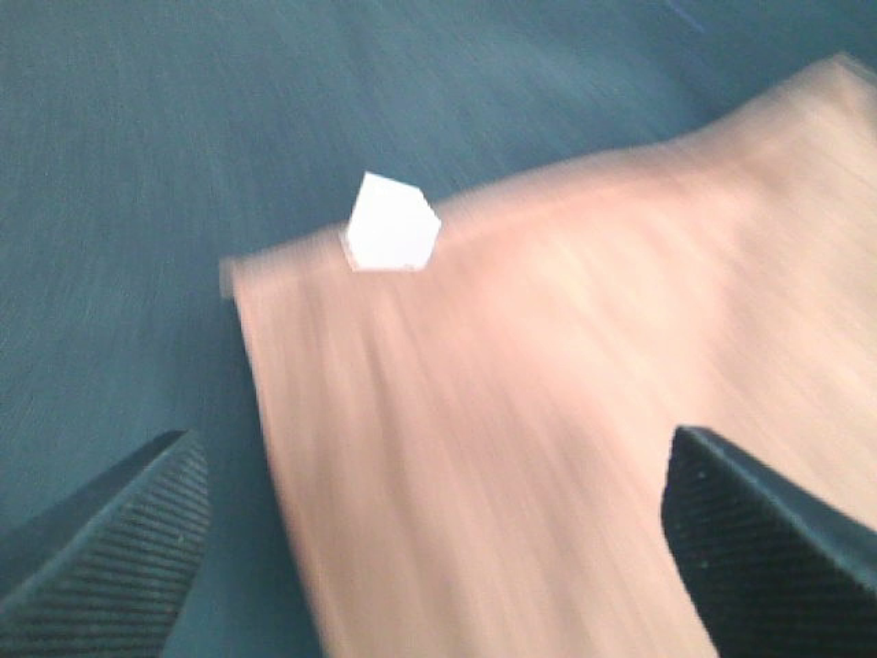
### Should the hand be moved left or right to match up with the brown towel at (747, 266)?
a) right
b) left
a)

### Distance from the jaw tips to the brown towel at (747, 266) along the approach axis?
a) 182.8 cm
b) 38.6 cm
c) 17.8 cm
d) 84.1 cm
c)

